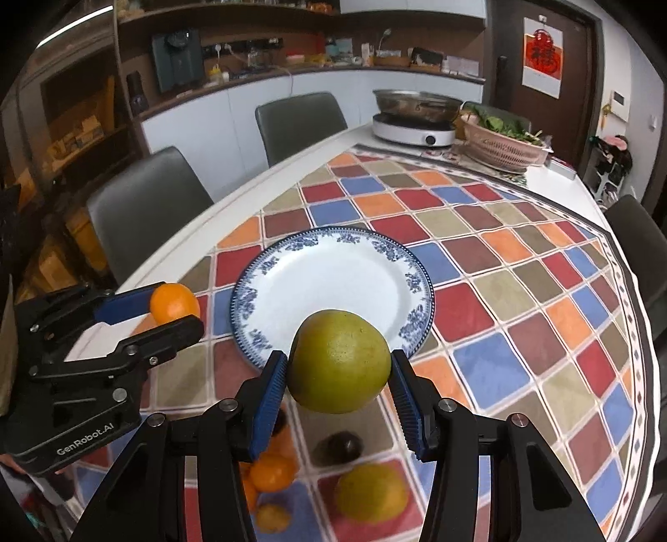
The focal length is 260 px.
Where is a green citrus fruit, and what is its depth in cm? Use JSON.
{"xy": [340, 361], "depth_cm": 9.8}
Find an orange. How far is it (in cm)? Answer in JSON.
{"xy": [174, 302], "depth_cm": 12.7}
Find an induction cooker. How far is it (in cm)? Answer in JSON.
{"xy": [413, 129], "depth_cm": 54.4}
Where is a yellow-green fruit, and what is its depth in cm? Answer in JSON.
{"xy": [371, 492], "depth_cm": 11.7}
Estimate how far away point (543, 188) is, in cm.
47.1
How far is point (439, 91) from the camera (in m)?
1.245
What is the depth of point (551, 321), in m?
0.230
